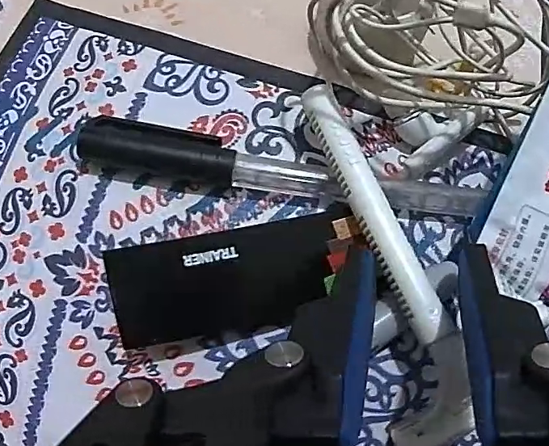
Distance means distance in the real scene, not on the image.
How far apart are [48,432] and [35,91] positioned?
9.7cm

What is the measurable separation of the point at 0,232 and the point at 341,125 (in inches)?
4.01

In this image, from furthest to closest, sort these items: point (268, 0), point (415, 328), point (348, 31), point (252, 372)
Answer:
point (268, 0) → point (348, 31) → point (415, 328) → point (252, 372)

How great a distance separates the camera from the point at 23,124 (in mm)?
137

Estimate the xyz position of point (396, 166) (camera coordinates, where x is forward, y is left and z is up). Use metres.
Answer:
(0.140, -0.035, 0.016)

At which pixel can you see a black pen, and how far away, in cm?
(158, 149), 13.2 cm

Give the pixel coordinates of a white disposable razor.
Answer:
(373, 214)

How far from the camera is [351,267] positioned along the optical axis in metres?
0.108

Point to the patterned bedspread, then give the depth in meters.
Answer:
[37,69], 0.143 meters

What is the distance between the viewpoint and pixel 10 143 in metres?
0.135

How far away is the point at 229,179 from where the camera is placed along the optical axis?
13.2 cm

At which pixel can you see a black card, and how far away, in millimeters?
(223, 283), 121 millimeters

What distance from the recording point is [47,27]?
14.8cm

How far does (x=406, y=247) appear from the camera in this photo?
11.5cm

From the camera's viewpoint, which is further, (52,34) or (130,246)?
(52,34)

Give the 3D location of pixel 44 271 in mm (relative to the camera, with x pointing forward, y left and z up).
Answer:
(126, 64, -15)

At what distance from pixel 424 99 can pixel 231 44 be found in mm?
62

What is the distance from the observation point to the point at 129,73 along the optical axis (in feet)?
0.473

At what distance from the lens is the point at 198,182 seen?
0.440ft

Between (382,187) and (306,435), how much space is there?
0.264 feet

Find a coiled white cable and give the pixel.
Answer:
(425, 36)

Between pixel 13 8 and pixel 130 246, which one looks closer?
pixel 130 246
